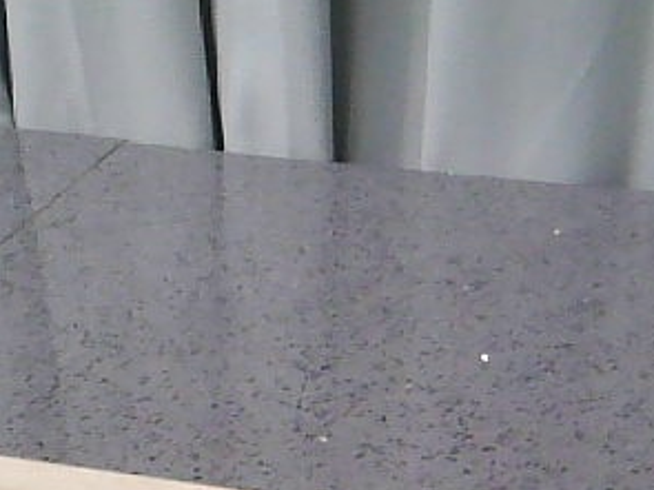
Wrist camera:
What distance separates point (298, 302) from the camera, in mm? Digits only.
447
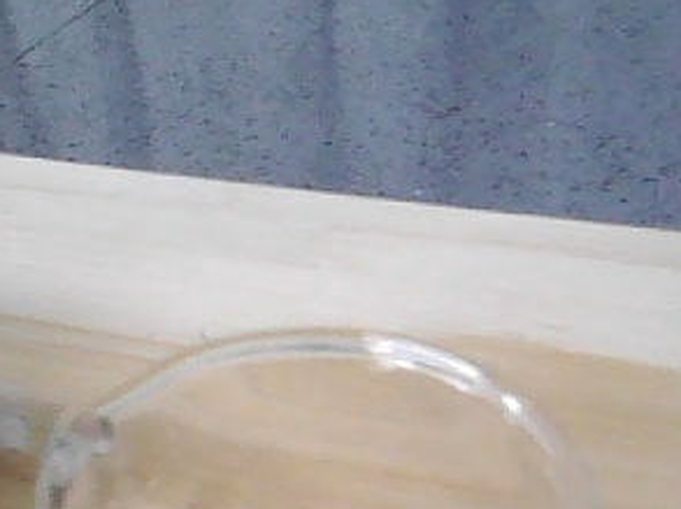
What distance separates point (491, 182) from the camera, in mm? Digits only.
330
